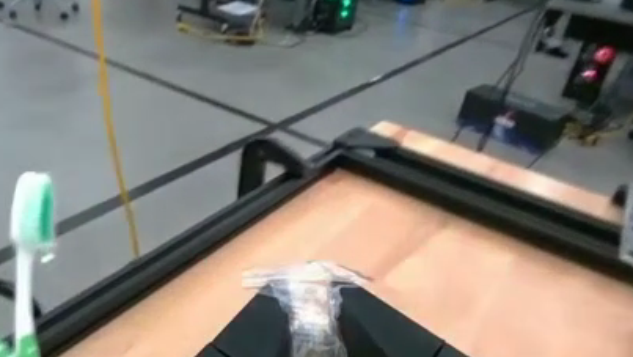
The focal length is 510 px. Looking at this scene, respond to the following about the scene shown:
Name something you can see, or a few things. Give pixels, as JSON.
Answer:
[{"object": "clear-wrapped toothbrush", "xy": [311, 332]}]

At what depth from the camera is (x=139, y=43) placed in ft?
12.112

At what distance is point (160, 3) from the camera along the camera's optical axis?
484.9 centimetres

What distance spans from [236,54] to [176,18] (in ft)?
3.413

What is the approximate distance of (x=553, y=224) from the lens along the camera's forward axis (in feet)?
1.699

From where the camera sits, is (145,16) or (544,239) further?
(145,16)

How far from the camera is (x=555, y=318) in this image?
41.1 centimetres

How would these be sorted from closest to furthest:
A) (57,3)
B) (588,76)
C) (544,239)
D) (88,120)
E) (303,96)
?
(544,239) < (88,120) < (303,96) < (588,76) < (57,3)

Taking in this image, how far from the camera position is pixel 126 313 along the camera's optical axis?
0.332 metres

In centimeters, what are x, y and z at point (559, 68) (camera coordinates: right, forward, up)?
(198.3, 448.0, 89.8)

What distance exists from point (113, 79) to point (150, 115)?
0.576 meters

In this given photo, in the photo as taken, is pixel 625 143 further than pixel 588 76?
No

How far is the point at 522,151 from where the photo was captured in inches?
116.08

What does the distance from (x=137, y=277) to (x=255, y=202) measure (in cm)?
14.6

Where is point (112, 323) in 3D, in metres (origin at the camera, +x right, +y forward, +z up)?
(-0.136, 0.322, -0.096)

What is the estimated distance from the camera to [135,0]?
15.663 ft

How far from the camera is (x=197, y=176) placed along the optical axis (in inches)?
84.96

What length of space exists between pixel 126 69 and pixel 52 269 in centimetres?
196.2
